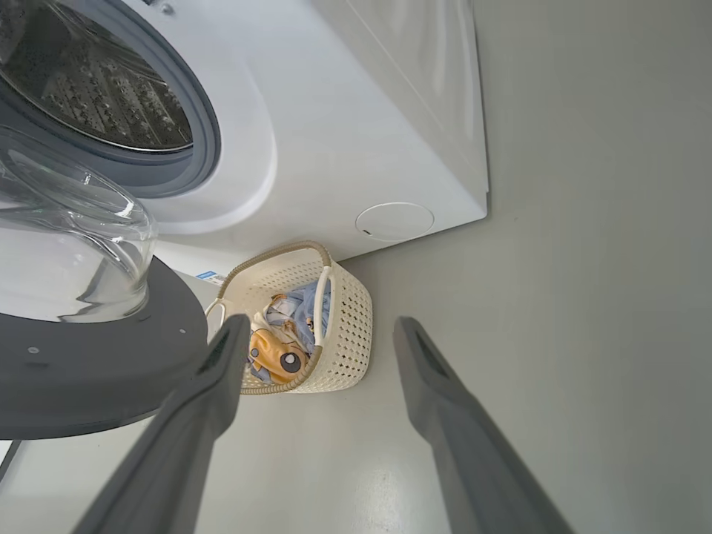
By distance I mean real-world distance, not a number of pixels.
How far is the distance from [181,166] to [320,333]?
10.95 inches

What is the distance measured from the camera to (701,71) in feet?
1.384

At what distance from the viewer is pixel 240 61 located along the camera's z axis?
0.940ft

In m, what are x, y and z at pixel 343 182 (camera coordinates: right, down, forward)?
(-0.015, -0.098, 0.424)

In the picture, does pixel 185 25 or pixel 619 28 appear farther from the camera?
pixel 619 28

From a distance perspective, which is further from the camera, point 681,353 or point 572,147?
point 572,147

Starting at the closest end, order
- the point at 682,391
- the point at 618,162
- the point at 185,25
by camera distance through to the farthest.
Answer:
the point at 185,25 → the point at 682,391 → the point at 618,162

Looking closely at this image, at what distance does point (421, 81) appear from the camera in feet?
1.314

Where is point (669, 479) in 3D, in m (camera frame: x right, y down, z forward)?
(0.260, 0.177, 0.319)

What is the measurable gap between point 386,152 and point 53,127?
0.433 meters

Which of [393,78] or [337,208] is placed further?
[337,208]

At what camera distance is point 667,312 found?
0.368 meters

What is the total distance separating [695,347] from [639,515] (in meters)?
0.153

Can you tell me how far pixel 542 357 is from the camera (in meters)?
0.418

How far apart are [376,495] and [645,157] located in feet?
1.658

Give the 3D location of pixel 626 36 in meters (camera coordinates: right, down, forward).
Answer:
(0.349, -0.298, 0.491)

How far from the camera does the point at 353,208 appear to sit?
0.470 meters

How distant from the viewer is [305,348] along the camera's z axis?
582 mm

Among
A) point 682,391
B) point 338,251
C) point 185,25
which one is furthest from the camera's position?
point 338,251

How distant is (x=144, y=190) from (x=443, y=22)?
46.9cm

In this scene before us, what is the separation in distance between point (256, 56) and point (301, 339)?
41.4cm

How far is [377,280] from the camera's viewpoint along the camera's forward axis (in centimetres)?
59.8

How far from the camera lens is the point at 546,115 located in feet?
1.720
